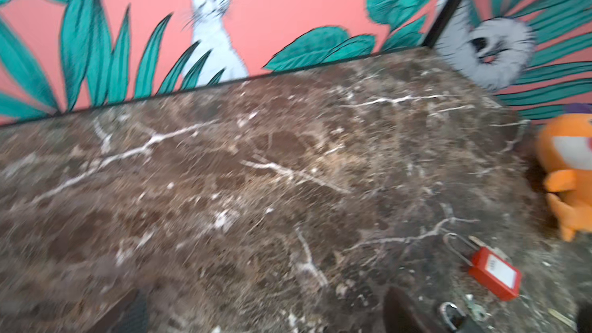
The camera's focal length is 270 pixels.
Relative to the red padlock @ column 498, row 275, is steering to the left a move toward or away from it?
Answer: away from
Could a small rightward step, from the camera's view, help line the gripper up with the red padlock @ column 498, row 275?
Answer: yes
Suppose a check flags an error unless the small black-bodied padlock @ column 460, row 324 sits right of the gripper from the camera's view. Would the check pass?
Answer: yes
